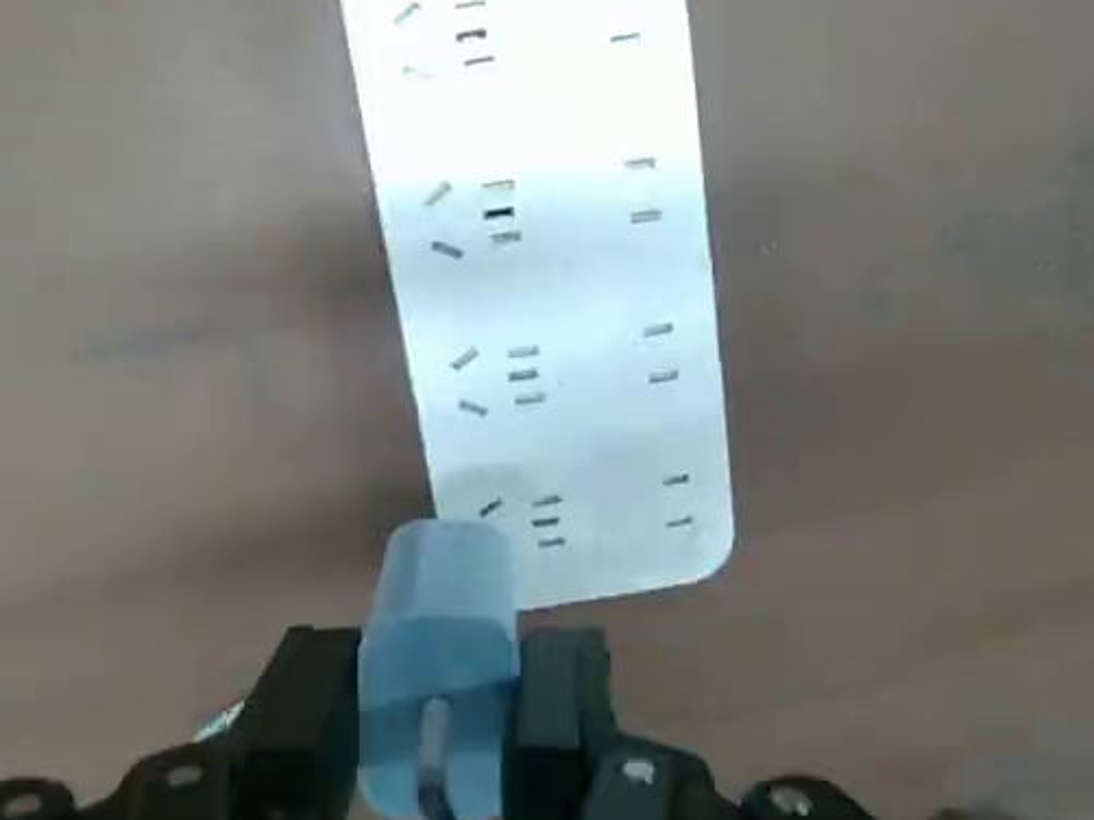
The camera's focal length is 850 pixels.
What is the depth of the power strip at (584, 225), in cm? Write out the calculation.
Physical size ≈ 8.0 cm
Edge pixels: (386, 245), (705, 213)
Apparent size = sqrt((705 - 386)^2 + (245 - 213)^2) = 321 px
Distance = focal length * physical size / apparent size = 850 * 8.0 / 321 = 21.2 cm
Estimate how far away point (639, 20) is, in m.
0.20
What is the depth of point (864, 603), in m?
0.27
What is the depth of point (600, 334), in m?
0.22
